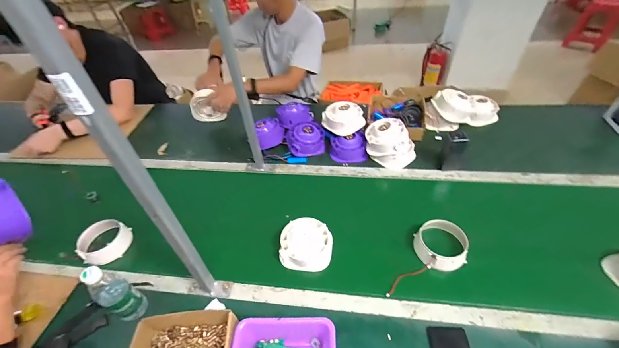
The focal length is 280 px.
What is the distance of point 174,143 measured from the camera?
3.754 ft

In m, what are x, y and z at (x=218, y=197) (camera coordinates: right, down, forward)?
(-0.375, 0.098, 1.167)

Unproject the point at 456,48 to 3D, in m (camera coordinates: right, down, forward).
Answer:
(1.150, -0.984, 2.208)

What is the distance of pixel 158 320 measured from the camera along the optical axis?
0.629 meters

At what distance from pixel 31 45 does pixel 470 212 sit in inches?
39.84

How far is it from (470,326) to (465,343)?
3.6cm

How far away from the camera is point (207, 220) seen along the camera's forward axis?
1157 mm

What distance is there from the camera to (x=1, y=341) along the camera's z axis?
553mm

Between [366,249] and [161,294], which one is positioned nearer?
[161,294]

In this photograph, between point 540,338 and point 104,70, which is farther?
point 104,70

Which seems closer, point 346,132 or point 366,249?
point 346,132

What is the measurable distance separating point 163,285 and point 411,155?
2.726 feet

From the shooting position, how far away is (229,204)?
122.3 centimetres

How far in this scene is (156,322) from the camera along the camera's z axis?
62.7 centimetres

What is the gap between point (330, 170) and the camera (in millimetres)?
960

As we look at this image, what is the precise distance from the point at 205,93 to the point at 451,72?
2.057m

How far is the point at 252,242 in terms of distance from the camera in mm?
1251

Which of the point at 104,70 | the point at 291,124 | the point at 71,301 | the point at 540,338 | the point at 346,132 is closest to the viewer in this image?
the point at 540,338

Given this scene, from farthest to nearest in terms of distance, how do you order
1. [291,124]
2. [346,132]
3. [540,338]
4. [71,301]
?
[291,124], [346,132], [71,301], [540,338]

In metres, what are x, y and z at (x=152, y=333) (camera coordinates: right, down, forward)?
(-0.344, 0.350, 0.617)

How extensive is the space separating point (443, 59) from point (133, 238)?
2.486m

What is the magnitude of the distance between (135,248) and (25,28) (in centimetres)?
69.9

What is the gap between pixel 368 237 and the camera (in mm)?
1151
